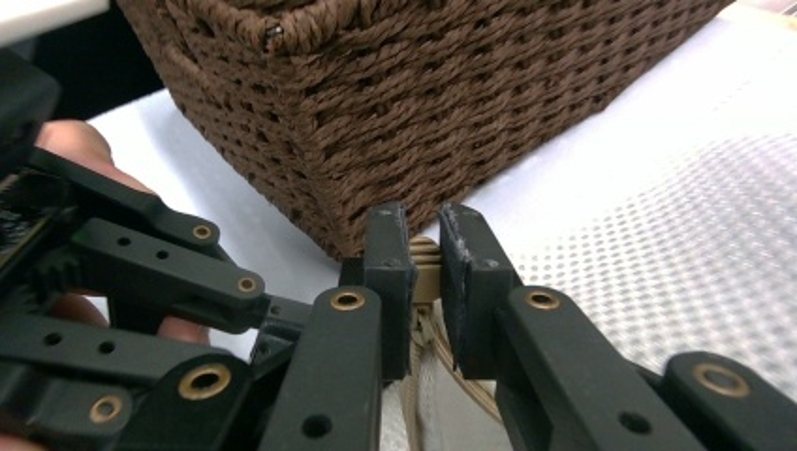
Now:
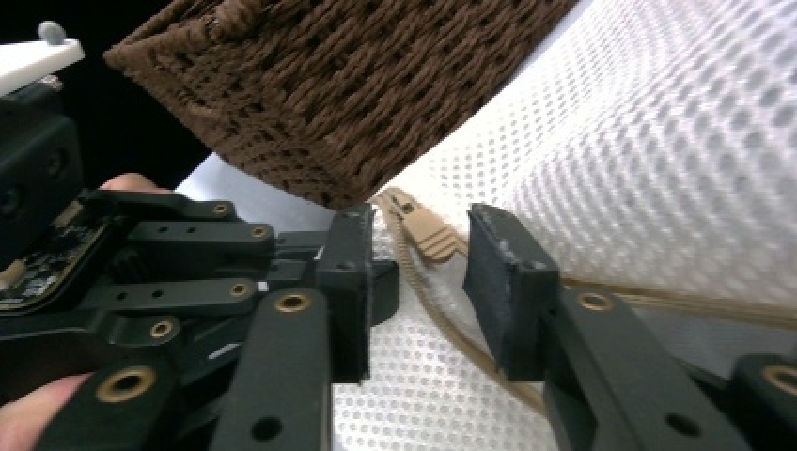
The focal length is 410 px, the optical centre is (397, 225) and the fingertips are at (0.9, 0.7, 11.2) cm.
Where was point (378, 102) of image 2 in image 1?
[398, 157]
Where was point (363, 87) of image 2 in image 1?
[392, 139]
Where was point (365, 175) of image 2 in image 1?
[357, 224]
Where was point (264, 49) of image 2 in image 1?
[316, 75]
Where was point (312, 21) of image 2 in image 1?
[375, 62]
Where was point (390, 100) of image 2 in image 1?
[410, 158]
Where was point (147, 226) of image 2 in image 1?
[102, 228]
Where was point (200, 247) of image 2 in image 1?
[167, 277]
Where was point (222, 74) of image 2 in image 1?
[251, 72]
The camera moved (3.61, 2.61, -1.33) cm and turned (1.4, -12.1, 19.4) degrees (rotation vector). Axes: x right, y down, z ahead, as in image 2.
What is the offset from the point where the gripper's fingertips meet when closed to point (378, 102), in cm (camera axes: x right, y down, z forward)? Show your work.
Match in image 1: (398, 157)
Lens distortion: small
Without the rotation = (398, 157) rotated by (-1.4, 12.1, -19.4) degrees = (463, 155)
Shift in x = 463 - 378 = 85 px
Pixels from centre = 463 - 397 = 66 px
Depth = (focal length × move right - pixels from centre × move ahead) / shift = (410 × 3.61 - 66 × (-1.33)) / 85 = (1480.1 - (-87.78)) / 85 = 1567.88 / 85 = 18.4 cm
Right of the camera = (x - centre x) × depth / focal length = (378 - 397) × 18.4 / 410 = -0.9 cm
Down from the camera = (y - centre y) × depth / focal length = (102 - 225) × 18.4 / 410 = -5.5 cm
Offset = (right, down, depth) - fingertips = (-0.9, -5.5, 18.4) - (0.9, 0.7, 11.2) = (-1.8, -6.2, 7.2) cm
Would closing now pinch that exact spot? no
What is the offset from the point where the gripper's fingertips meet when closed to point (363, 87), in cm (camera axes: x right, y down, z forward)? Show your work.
Match in image 1: (392, 139)
Lens distortion: small
Without the rotation = (392, 139) rotated by (-1.4, 12.1, -19.4) degrees = (451, 140)
Shift in x = 451 - 363 = 88 px
Pixels from centre = 451 - 397 = 54 px
Depth = (focal length × move right - pixels from centre × move ahead) / shift = (410 × 3.61 - 54 × (-1.33)) / 88 = (1480.1 - (-71.82)) / 88 = 1551.92 / 88 = 17.6 cm
Right of the camera = (x - centre x) × depth / focal length = (363 - 397) × 17.6 / 410 = -1.5 cm
Down from the camera = (y - centre y) × depth / focal length = (87 - 225) × 17.6 / 410 = -5.9 cm
Offset = (right, down, depth) - fingertips = (-1.5, -5.9, 17.6) - (0.9, 0.7, 11.2) = (-2.4, -6.6, 6.4) cm
Would closing now pinch that exact spot? no
